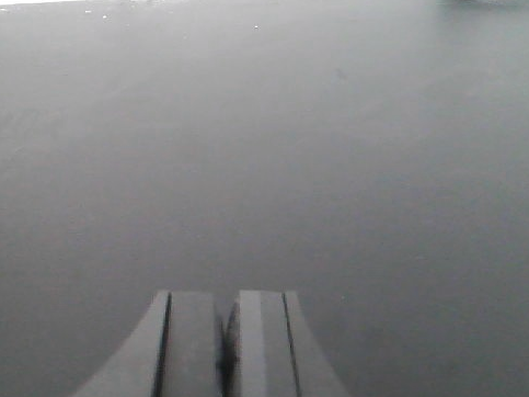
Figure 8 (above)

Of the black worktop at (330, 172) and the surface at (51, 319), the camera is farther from the black worktop at (330, 172).
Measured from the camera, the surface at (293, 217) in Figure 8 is 14 inches away.
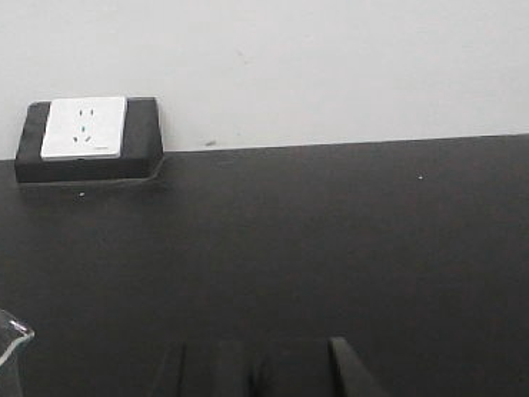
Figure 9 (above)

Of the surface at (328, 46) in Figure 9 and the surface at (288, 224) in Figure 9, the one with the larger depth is the surface at (328, 46) in Figure 9.
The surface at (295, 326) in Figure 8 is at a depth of 4 inches.
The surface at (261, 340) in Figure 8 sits 4 inches from the camera.
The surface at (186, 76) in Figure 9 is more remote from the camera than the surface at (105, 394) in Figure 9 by 16 inches.
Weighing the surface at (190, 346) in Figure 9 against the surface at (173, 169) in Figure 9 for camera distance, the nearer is the surface at (190, 346) in Figure 9.
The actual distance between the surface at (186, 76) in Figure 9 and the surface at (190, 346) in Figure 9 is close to 29 inches.
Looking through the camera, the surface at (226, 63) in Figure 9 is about 32 inches away.
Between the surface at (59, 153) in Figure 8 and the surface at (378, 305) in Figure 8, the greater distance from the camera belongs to the surface at (59, 153) in Figure 8.
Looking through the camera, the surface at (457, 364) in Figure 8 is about 10 inches away.
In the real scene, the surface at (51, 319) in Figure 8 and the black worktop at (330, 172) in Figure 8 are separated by 8 inches, point to point.
